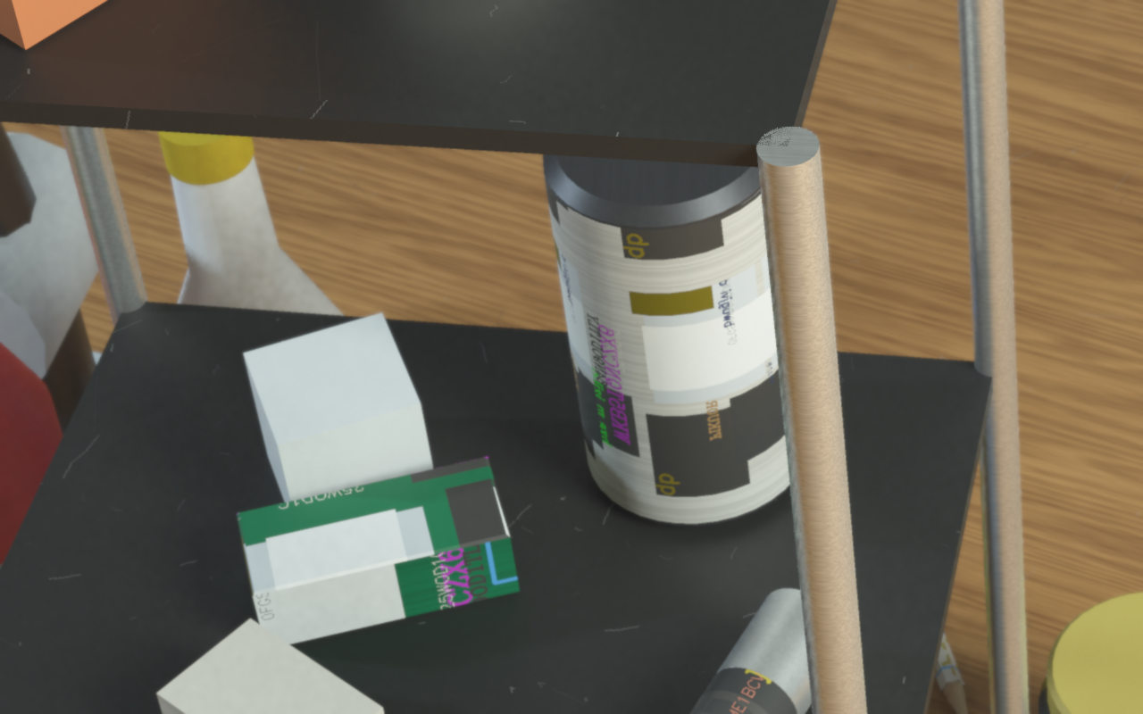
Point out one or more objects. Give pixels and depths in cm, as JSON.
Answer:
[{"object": "box", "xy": [379, 552], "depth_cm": 98.3}]

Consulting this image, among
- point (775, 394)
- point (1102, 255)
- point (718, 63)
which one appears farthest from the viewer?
point (1102, 255)

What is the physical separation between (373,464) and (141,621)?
0.266ft

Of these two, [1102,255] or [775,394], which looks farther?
[1102,255]

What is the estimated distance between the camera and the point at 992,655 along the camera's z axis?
1129 mm

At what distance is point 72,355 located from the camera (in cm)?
140.6

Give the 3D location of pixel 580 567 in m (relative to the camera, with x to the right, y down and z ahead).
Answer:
(0.003, 0.061, 1.003)

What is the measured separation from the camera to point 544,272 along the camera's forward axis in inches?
60.48

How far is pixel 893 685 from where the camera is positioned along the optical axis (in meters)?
0.956

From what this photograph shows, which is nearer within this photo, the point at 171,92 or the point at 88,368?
the point at 171,92

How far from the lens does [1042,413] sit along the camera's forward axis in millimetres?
1435

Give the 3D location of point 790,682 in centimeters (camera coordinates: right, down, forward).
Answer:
(5.9, 8.7, 93.2)

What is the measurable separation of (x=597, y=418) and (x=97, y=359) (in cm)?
52.4

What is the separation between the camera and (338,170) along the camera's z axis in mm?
1606

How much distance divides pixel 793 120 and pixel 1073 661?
1.727 ft

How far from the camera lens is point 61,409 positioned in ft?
4.634

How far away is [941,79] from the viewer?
5.264ft

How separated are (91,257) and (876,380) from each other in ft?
1.474
